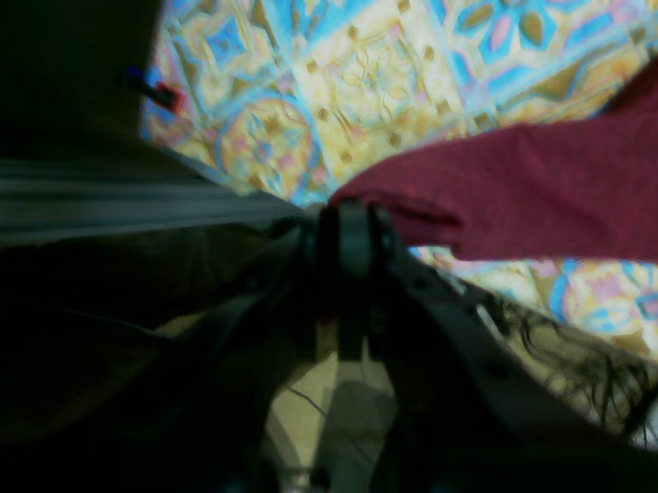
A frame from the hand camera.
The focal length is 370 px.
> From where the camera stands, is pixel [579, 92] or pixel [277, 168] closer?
pixel [579, 92]
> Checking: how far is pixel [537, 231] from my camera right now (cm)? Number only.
18
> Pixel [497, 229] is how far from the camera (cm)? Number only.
18
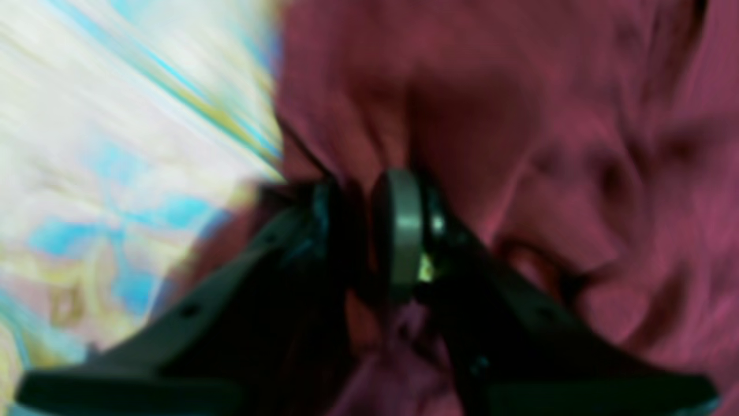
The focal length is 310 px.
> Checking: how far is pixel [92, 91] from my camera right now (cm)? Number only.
11
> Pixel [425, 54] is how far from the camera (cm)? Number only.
12
